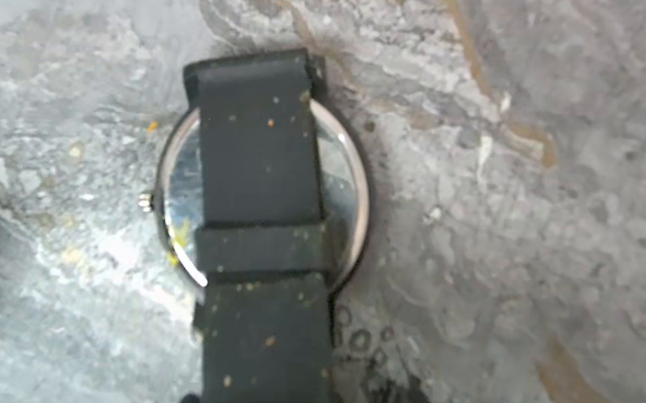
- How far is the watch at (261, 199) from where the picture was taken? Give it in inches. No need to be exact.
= 3
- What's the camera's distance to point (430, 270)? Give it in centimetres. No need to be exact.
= 10
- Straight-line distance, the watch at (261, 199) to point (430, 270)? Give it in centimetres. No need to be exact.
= 4
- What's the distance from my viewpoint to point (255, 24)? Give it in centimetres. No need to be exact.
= 10
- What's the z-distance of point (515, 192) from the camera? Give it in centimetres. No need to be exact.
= 10
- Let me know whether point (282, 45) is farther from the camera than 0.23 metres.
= no
